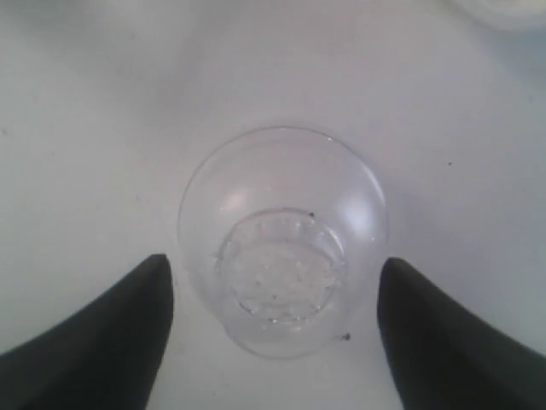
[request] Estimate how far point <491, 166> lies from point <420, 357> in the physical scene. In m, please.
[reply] 0.111 m
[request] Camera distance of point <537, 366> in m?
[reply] 0.070 m
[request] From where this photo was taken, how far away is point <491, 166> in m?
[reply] 0.175 m
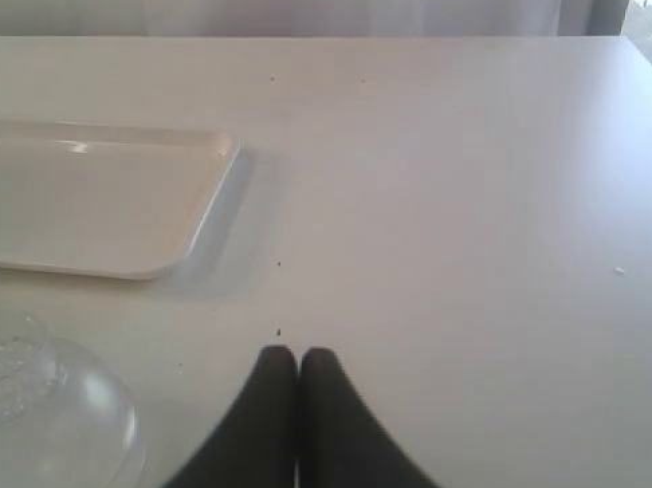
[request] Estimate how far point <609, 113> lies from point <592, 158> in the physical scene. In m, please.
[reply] 0.082 m
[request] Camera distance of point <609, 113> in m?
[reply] 0.550 m
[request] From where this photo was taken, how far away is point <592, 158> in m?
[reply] 0.492 m
